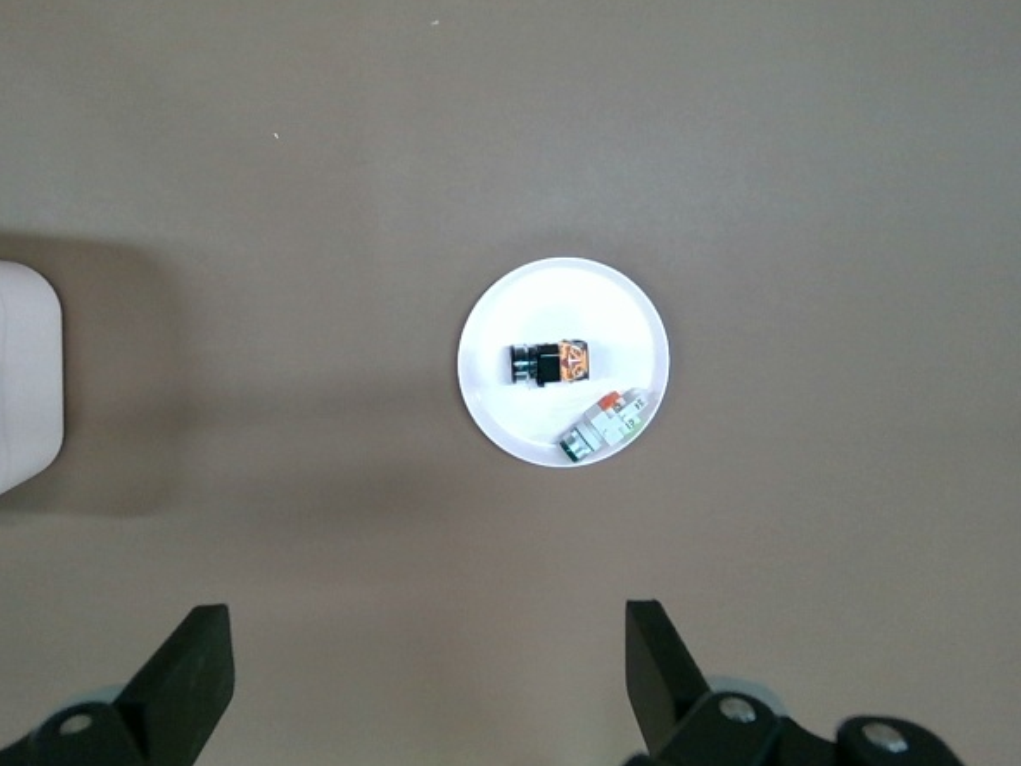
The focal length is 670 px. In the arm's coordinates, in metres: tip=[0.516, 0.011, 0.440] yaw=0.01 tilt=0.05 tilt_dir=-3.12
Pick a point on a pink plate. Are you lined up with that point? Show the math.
Pink plate: at (503, 402)
Where the gripper would land: (480, 380)
Error right in the picture ≈ 0.021 m
Error up in the picture ≈ -0.020 m
Picture right, in the arm's axes = (cos(yaw), sin(yaw)) = (cos(0.01), sin(0.01)) = (1.000, 0.010)
Picture up, in the arm's axes = (-sin(yaw), cos(yaw)) = (-0.010, 1.000)
Move = error right × picture right + error up × picture up = 0.021 × (1.000, 0.010) + (-0.020) × (-0.010, 1.000) = (0.021, -0.020) m
Goal = tip + move = (0.516, 0.011) + (0.021, -0.020) = (0.537, -0.009) m
Distance to move = √(0.021² + (-0.020)²) = 0.029 m
Lined up (within 0.02 m)? 0.029 ≥ 0.02, so no
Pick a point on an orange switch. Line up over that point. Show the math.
Orange switch: at (548, 362)
Where the gripper would land: (480, 380)
Error right in the picture ≈ 0.059 m
Error up in the picture ≈ 0.017 m
Picture right, in the arm's axes = (cos(yaw), sin(yaw)) = (cos(0.01), sin(0.01)) = (1.000, 0.010)
Picture up, in the arm's axes = (-sin(yaw), cos(yaw)) = (-0.010, 1.000)
Move = error right × picture right + error up × picture up = 0.059 × (1.000, 0.010) + 0.017 × (-0.010, 1.000) = (0.059, 0.018) m
Goal = tip + move = (0.516, 0.011) + (0.059, 0.018) = (0.575, 0.029) m
Distance to move = √(0.059² + 0.018²) = 0.062 m
Lined up already (within 0.02 m)? 0.062 ≥ 0.02, so no
